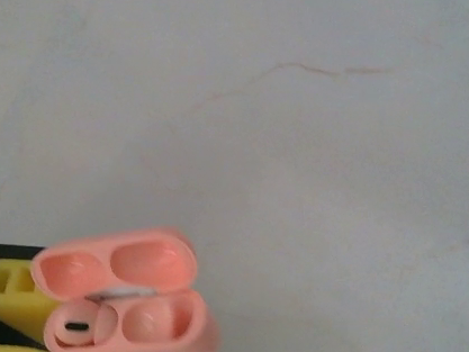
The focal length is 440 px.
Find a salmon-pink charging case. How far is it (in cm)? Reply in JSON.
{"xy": [164, 330], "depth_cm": 14.3}
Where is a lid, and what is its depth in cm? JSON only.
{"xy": [154, 259], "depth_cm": 14.3}
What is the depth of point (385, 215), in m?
0.236
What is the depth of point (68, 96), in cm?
40.2
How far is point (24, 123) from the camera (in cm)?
42.6
